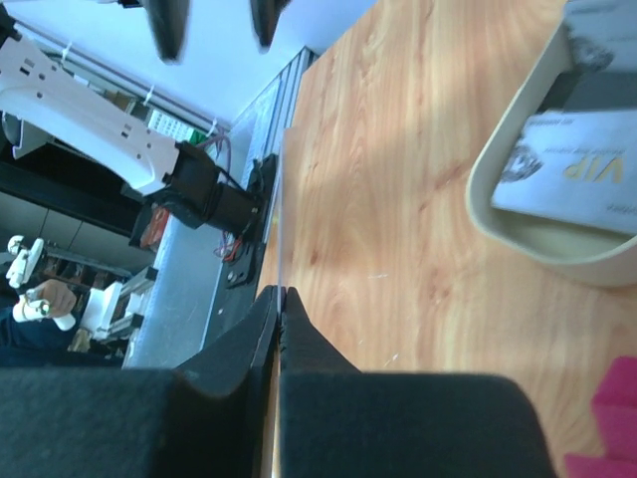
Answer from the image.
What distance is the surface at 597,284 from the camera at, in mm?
204 mm
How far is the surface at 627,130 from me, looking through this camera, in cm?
20.1 cm
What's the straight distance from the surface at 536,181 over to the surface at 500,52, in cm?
15.5 cm
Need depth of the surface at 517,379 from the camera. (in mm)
230 mm
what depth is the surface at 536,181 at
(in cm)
22.9 cm
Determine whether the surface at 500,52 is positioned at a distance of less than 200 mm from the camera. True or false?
False
